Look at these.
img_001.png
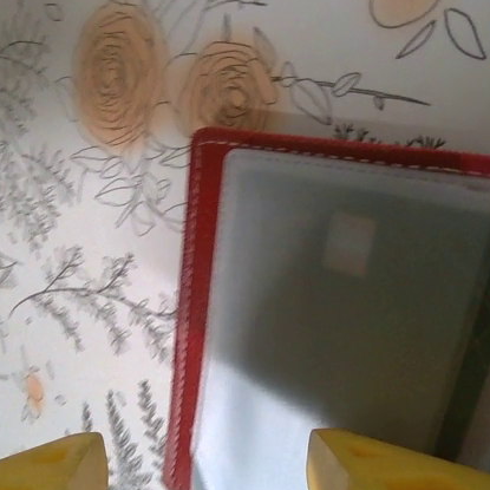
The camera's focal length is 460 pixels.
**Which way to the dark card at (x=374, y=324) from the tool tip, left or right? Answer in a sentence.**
Aligning the TCP with the dark card at (x=374, y=324) requires a shift to the right.

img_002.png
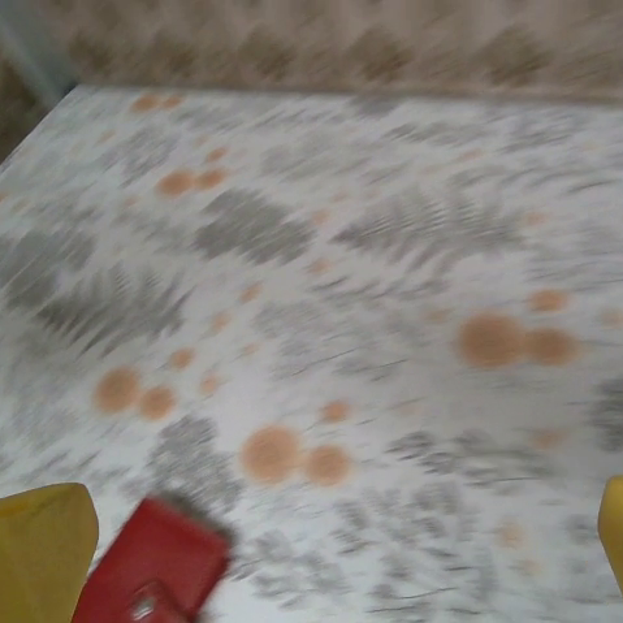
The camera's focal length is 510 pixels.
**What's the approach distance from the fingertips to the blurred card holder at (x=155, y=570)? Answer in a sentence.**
Measured along the approach axis, the fingertips are short of the blurred card holder at (x=155, y=570) by 14.8 centimeters.

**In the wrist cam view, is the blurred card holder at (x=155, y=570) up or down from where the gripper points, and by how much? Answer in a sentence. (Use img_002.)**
In the gripper's own frame, the blurred card holder at (x=155, y=570)'s up/down displacement from the approach line is 20.9 centimeters down.

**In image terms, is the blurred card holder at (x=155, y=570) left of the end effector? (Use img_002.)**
Yes.

